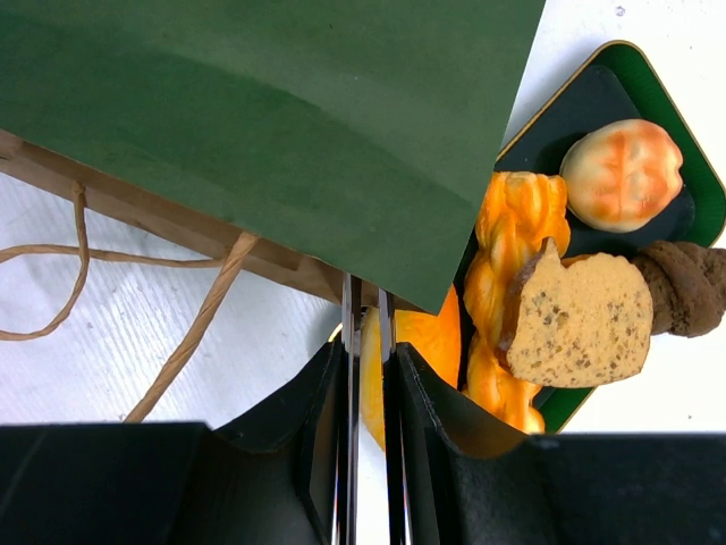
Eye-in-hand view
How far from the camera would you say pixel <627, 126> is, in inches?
11.5 inches
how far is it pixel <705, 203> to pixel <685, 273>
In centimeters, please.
10.1 centimeters
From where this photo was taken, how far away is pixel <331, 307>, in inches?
11.4 inches
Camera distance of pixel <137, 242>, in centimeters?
25.2 centimeters
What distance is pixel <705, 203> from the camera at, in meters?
0.355 meters
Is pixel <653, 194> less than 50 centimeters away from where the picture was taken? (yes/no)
yes
